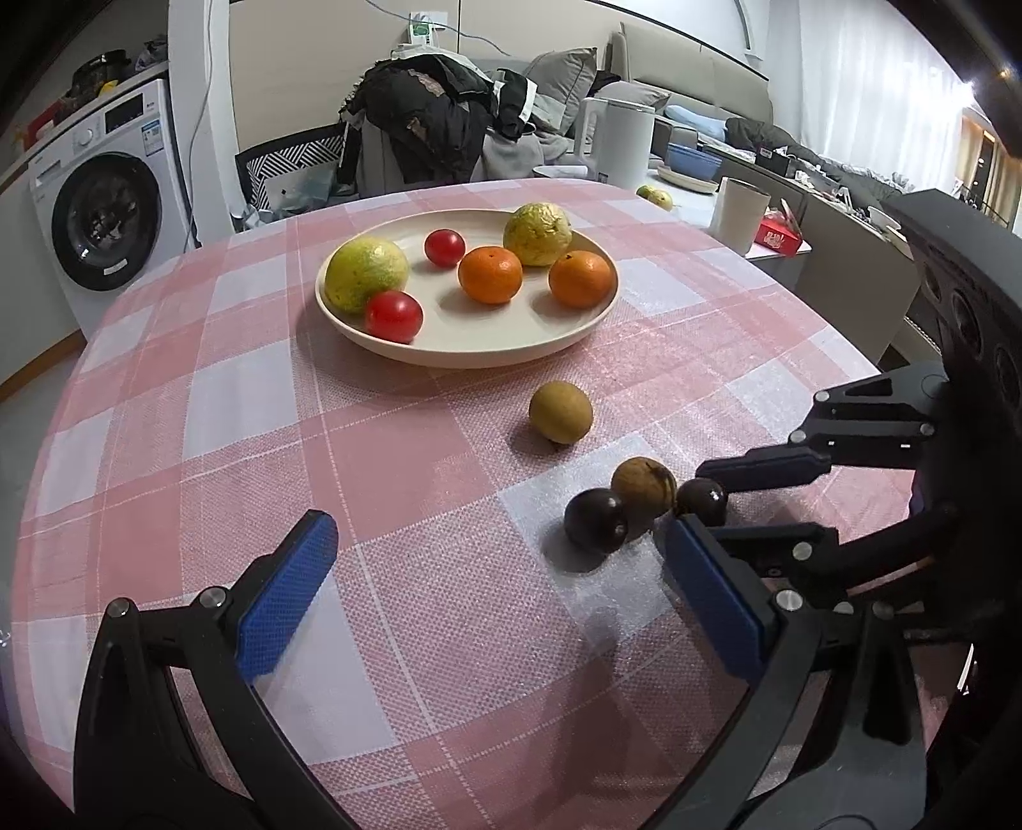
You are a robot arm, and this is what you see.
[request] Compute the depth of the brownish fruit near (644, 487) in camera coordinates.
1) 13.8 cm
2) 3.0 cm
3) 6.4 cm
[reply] 1
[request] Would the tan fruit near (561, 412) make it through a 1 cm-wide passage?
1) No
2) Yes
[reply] 1
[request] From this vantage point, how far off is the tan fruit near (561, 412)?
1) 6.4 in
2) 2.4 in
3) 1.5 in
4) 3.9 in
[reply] 1
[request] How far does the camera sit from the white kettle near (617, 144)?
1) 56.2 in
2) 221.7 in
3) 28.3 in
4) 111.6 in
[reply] 3
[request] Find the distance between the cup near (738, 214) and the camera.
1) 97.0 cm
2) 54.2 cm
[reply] 2
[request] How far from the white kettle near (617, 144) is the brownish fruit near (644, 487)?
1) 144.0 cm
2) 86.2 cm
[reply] 2
